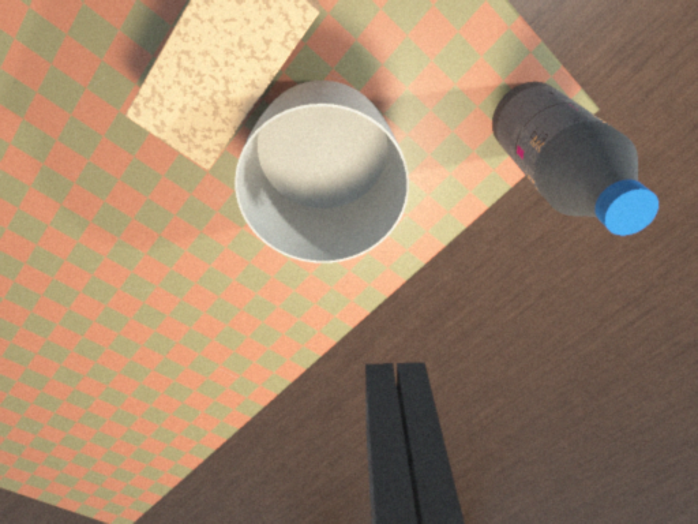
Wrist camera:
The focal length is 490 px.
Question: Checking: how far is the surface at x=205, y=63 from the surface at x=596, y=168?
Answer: 26.5 centimeters

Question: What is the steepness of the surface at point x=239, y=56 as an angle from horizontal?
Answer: 0°

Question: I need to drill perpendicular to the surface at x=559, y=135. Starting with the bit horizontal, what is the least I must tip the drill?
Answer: 0°

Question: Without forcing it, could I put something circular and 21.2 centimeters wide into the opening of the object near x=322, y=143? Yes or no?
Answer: no

